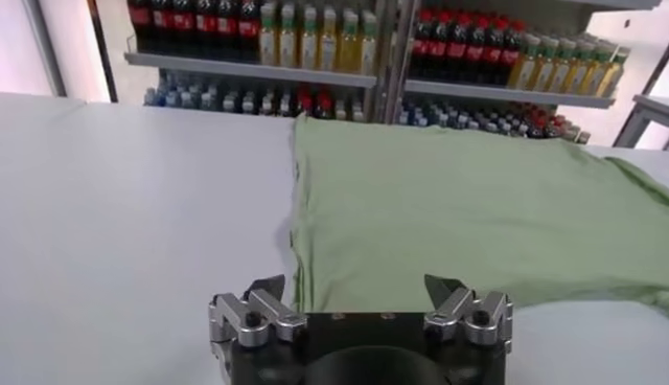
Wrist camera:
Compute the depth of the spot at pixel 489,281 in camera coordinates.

0.307 m

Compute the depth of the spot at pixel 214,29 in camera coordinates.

1.168 m

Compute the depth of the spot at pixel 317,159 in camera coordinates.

0.497 m

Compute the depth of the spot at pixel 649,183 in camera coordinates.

0.527 m

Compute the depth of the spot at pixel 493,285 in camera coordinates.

0.303 m

